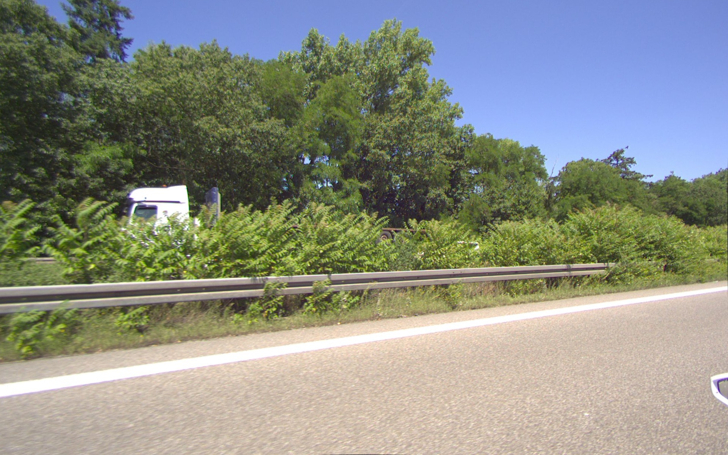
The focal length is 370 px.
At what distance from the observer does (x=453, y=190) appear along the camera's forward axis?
141 ft

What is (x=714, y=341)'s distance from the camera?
537 centimetres

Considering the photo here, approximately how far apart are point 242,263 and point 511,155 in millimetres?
58654

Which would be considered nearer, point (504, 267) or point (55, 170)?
point (504, 267)

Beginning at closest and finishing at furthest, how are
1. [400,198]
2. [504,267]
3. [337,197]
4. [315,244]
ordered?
[315,244] → [504,267] → [337,197] → [400,198]

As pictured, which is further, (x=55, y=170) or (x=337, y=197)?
(x=337, y=197)

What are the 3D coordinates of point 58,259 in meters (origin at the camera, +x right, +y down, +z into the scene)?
(-4.37, 0.40, 5.29)

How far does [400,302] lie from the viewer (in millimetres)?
7067

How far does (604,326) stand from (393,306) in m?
3.55

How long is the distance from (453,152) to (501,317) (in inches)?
1485

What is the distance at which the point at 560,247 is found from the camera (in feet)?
33.3

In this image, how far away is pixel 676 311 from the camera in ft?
24.7

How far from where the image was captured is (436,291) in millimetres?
7759

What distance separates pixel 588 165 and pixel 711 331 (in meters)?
73.6

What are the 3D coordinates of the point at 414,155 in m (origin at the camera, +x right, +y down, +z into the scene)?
(4.55, -6.87, 35.81)

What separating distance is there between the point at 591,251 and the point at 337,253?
27.7 feet

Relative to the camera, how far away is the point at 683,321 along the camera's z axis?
659 cm

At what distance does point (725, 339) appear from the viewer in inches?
219

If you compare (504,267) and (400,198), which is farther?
(400,198)

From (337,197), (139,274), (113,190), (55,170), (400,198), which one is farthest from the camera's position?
(400,198)

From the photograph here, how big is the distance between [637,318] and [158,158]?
3248 centimetres

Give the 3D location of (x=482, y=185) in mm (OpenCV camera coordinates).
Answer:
(15304, -5636, 49204)

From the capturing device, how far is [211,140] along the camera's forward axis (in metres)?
26.2
